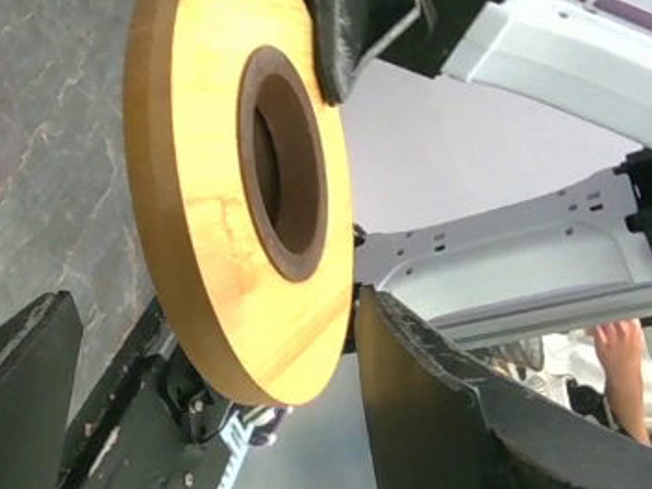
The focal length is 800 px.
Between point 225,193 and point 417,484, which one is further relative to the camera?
point 225,193

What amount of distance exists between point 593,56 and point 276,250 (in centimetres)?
29.0

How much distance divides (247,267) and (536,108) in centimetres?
71.5

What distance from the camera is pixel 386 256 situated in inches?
23.73

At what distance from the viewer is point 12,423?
0.322 ft

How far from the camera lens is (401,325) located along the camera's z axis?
12.3cm

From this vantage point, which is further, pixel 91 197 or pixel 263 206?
pixel 91 197

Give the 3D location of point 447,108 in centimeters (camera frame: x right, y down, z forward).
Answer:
(12.4, -14.4, 85.7)

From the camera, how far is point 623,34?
42.2cm

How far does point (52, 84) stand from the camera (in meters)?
0.56

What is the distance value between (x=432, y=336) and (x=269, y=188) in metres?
0.10

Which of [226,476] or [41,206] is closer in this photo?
[41,206]

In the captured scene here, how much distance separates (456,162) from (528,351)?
0.32 meters

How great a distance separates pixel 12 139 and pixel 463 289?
0.33 meters

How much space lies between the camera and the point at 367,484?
0.89 m

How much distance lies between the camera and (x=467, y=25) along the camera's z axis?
39.6cm

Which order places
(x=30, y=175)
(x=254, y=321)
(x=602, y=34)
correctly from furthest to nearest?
(x=30, y=175) > (x=602, y=34) > (x=254, y=321)

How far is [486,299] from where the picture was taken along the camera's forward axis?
575 mm

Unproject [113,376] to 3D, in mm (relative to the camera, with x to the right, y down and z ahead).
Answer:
(-149, 92, 550)

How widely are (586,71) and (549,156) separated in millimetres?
446

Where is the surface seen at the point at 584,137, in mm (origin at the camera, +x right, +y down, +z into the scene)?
(257, -109, 843)

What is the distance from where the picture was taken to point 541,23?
40.5 cm

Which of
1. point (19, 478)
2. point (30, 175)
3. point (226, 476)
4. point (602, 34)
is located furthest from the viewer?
point (226, 476)
